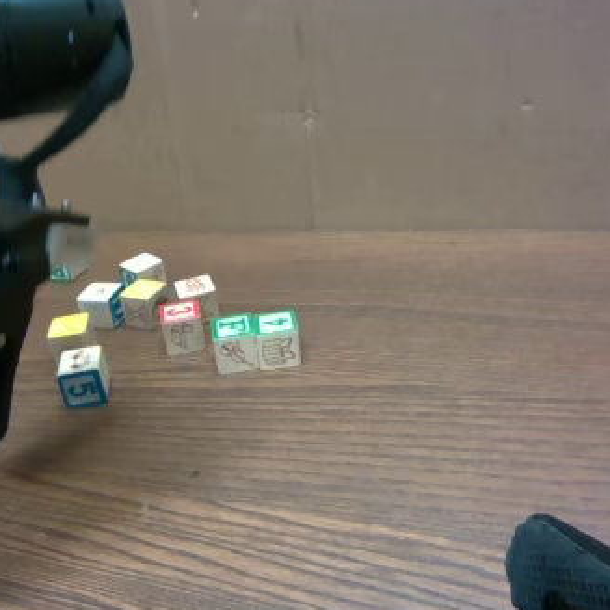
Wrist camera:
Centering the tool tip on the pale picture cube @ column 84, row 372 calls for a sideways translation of four inches to the left.
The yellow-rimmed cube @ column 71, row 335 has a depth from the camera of eighteen inches.
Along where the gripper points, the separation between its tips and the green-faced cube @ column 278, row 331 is twelve inches.
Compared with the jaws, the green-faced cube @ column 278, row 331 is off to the right.
